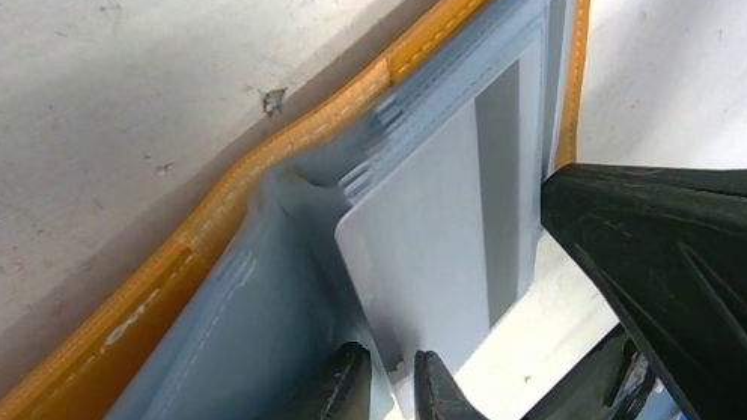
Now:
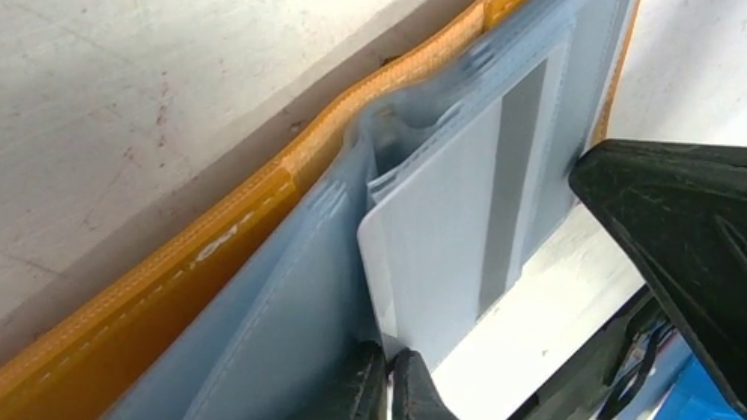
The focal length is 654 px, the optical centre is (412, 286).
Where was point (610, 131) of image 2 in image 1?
[578, 151]
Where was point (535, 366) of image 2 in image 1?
[518, 392]
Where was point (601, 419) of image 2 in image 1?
out of view
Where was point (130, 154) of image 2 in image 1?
out of view
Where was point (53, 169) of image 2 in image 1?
out of view
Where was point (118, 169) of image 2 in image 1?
out of view
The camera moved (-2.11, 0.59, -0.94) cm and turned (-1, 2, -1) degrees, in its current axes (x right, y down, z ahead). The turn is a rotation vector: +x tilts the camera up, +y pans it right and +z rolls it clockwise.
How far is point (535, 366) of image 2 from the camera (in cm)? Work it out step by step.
Same point in image 1: (518, 392)
Lens distortion: small
Without the rotation = (518, 392) rotated by (1, -2, 1) degrees = (493, 381)
Disparity in x = 493 - 535 = -42 px
Pixels from centre = 493 - 412 = 81 px
Depth = (focal length · move right - pixels from centre · move ahead) / disparity = (654 · (-2.11) - 81 · (-0.94)) / (-42) = (-1379.94 - (-76.14)) / (-42) = -1303.8 / (-42) = 31.0 cm
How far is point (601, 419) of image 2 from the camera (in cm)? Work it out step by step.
Same point in image 1: out of view, so can't triangulate
Estimated depth ≈ 50.1 cm
